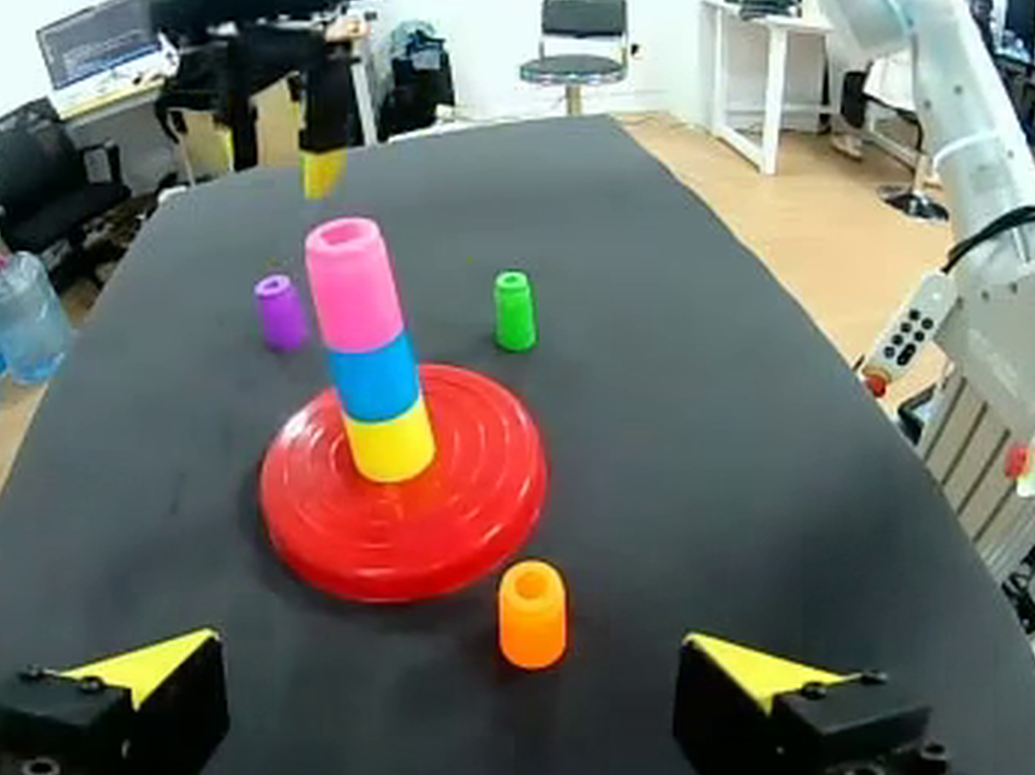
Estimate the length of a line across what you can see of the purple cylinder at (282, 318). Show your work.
Physical size: about 6.5 cm
Endpoints: (271, 275), (291, 350)
Apparent size = sqrt((291 - 271)^2 + (350 - 275)^2) = 78 px
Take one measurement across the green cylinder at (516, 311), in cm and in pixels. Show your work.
Physical size: about 6.0 cm
Endpoints: (516, 270), (516, 351)
Apparent size = 351 - 270 = 81 px
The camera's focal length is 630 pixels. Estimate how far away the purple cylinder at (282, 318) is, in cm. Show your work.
Depth = focal length * physical size / apparent size = 630 * 6.5 / 78 = 52.5 cm
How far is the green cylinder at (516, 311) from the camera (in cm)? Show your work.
Depth = focal length * physical size / apparent size = 630 * 6.0 / 81 = 46.7 cm
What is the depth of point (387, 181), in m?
0.762
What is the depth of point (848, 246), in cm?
195.5
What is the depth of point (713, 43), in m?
2.723
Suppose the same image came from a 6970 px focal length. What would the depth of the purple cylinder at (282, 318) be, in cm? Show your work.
Depth = focal length * physical size / apparent size = 6970 * 6.5 / 78 = 580.8 cm
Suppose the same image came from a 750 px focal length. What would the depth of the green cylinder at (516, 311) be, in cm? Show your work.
Depth = focal length * physical size / apparent size = 750 * 6.0 / 81 = 55.6 cm
